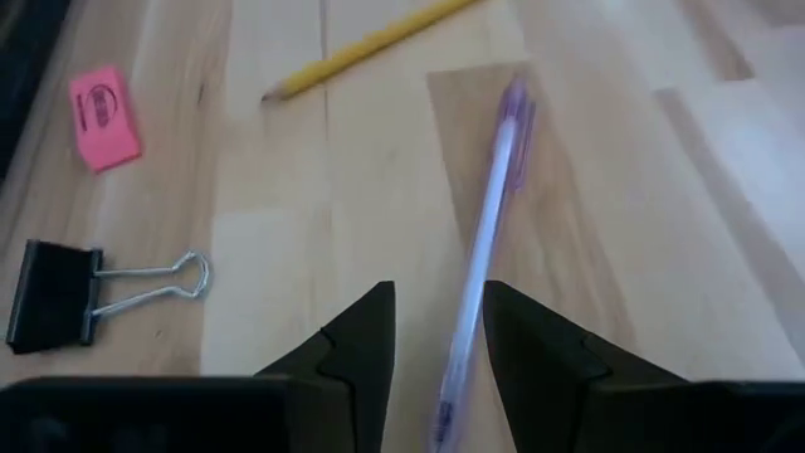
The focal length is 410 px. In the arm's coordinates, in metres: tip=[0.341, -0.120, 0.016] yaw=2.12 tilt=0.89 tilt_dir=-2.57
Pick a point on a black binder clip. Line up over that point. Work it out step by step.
Black binder clip: at (57, 313)
Where the gripper would land: (440, 325)
Error right in the picture ≈ -0.118 m
Error up in the picture ≈ 0.001 m
Picture right, in the arm's axes = (cos(yaw), sin(yaw)) = (cos(2.12), sin(2.12)) = (-0.522, 0.853)
Picture up, in the arm's axes = (-sin(yaw), cos(yaw)) = (-0.853, -0.522)
Move = error right × picture right + error up × picture up = -0.118 × (-0.522, 0.853) + 0.001 × (-0.853, -0.522) = (0.061, -0.101) m
Target = tip + move = (0.341, -0.120) + (0.061, -0.101) = (0.402, -0.221) m
Distance to move = √(0.061² + (-0.101)²) = 0.118 m
Lined up already (within 0.02 m)? 0.118 ≥ 0.02, so no
